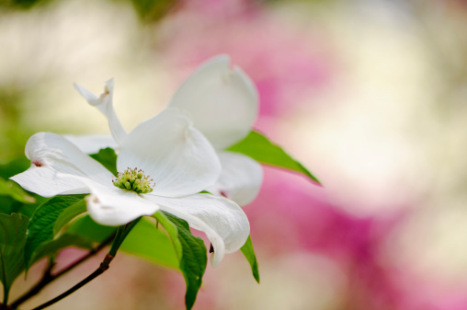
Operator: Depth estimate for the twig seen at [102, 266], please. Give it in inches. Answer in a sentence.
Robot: The distance from the camera to the twig seen at [102, 266] is 9.9 inches.
